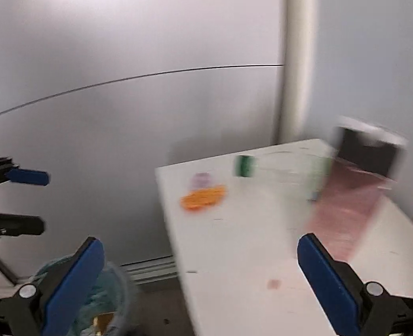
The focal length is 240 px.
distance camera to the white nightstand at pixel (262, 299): 0.219 meters
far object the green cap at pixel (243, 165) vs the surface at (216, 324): The green cap at pixel (243, 165)
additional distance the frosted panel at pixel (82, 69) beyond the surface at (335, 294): 0.325 meters
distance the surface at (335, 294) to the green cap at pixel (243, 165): 0.294 meters
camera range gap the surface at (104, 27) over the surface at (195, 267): 0.104 meters
